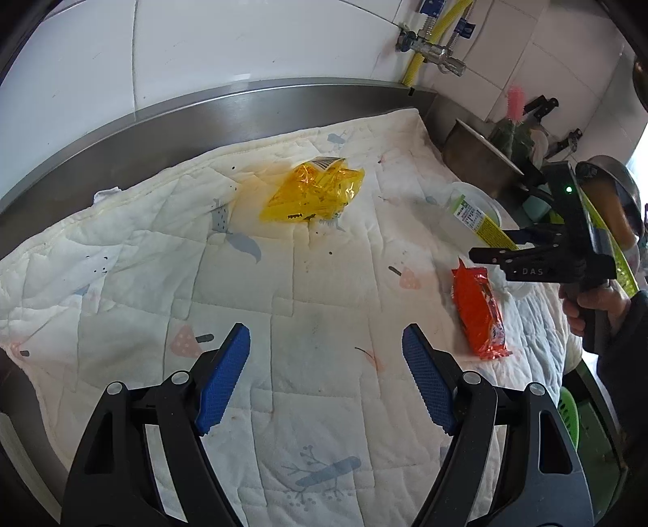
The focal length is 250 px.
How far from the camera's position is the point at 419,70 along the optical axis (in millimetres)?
384

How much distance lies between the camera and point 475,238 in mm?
267

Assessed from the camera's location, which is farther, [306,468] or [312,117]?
[312,117]

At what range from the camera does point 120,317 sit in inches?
5.48

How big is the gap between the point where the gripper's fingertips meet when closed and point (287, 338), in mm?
60

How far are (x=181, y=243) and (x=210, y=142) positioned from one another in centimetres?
9.1

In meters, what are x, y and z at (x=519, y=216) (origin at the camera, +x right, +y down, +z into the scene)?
(0.475, -0.113, 0.471)

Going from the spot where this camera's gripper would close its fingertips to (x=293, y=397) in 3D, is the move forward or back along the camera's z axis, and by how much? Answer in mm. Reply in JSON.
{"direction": "forward", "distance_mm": 24}

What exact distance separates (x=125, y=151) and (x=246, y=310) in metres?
0.150

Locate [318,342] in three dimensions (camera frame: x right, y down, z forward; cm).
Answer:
(-0.6, 6.1, 18.3)

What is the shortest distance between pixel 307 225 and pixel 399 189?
0.166 meters

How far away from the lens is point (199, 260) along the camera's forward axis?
0.193m

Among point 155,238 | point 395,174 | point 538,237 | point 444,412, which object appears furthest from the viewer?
point 395,174

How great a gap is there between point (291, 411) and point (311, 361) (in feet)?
0.132

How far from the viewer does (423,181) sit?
374mm

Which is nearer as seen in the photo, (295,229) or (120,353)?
(120,353)

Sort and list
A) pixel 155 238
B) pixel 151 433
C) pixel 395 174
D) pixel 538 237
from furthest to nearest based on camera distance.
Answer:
pixel 395 174
pixel 538 237
pixel 155 238
pixel 151 433

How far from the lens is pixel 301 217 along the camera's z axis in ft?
0.717

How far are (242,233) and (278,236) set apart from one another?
0.111ft

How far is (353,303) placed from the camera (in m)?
0.211

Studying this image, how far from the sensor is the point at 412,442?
0.150 metres

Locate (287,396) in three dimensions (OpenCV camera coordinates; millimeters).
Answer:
(-27, 92, 153)

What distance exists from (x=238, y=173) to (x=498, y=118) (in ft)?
2.128

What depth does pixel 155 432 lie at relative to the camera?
0.350ft

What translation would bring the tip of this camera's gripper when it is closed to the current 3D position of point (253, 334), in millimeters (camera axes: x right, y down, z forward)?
(-53, 18, 42)

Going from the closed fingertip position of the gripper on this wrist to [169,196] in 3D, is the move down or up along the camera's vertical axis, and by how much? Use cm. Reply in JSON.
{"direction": "up", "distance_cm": 8.4}

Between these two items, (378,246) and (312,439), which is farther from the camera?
(378,246)
